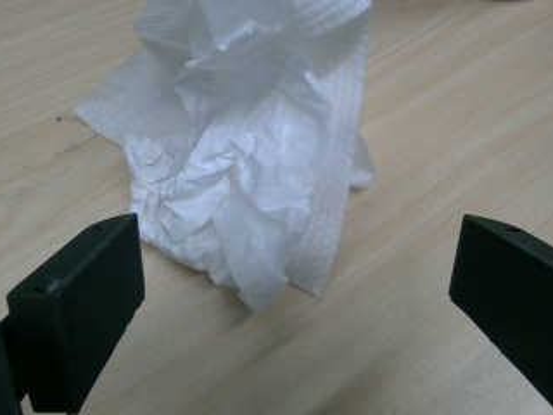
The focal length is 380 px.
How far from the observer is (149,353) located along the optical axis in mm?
131

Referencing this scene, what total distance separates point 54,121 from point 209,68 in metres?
0.11

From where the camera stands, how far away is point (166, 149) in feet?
0.56

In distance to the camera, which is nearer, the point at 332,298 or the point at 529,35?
the point at 332,298

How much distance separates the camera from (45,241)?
6.09 inches

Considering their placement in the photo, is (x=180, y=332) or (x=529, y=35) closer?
(x=180, y=332)

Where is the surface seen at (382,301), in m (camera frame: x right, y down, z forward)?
(0.039, 0.035, 0.141)

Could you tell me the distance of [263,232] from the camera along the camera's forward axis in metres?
0.12

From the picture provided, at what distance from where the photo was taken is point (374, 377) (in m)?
0.13

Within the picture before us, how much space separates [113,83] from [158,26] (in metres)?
0.06

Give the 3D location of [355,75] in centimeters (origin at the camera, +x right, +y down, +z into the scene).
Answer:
(2.9, -4.9, 14.0)

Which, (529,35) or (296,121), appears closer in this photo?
(296,121)

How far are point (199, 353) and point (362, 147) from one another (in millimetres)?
100

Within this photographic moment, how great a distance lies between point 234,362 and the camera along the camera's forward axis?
0.426 feet

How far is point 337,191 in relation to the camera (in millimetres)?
145

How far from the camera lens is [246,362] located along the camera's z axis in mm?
130

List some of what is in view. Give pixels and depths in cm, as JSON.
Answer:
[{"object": "tissue", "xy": [244, 147], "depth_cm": 13.8}]

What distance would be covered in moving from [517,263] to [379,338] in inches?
2.62
